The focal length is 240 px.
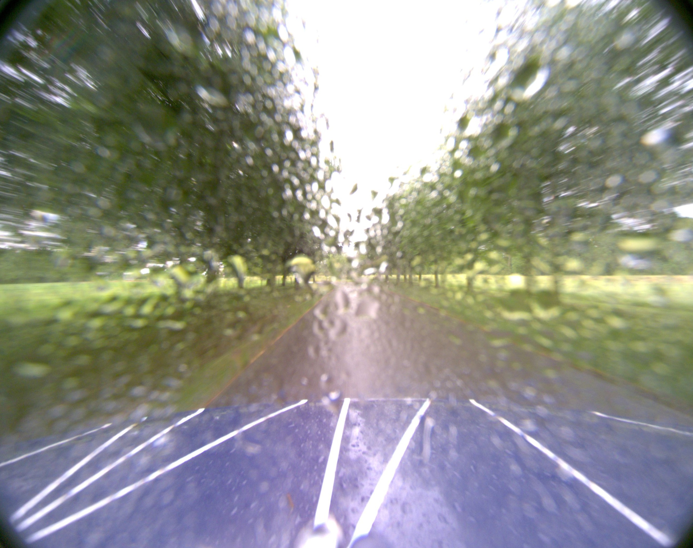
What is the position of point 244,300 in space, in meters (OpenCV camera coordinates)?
(-7.74, 1.76, 18.23)

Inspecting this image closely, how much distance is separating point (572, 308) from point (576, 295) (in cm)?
868

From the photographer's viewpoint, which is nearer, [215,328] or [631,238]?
[215,328]

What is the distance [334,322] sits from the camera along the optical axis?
8.49m

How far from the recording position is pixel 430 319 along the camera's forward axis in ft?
30.0

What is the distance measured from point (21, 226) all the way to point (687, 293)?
3965cm

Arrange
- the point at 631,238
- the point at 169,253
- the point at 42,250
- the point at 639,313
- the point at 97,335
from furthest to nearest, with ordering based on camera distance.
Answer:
1. the point at 169,253
2. the point at 631,238
3. the point at 639,313
4. the point at 42,250
5. the point at 97,335

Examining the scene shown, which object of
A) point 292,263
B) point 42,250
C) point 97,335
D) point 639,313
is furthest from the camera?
point 292,263

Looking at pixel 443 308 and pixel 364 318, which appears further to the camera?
pixel 443 308

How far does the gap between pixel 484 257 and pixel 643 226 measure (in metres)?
14.8

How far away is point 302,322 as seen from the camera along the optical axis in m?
8.89

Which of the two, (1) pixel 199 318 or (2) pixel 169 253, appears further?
(2) pixel 169 253

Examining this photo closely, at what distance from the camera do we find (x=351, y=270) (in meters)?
68.3

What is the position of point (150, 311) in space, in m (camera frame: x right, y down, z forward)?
(-10.82, 1.90, 13.33)

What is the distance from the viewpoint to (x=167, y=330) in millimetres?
8237

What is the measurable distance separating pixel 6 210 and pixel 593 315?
24235 millimetres

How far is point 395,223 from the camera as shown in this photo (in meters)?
27.2

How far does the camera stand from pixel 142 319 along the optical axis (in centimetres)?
1114

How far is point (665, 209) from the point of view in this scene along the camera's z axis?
1040 centimetres

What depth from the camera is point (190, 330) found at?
841cm

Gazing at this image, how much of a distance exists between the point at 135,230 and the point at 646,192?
89.5ft

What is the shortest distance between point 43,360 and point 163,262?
50.4ft

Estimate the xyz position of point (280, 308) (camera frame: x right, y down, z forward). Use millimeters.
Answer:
(-4049, 1885, 14540)
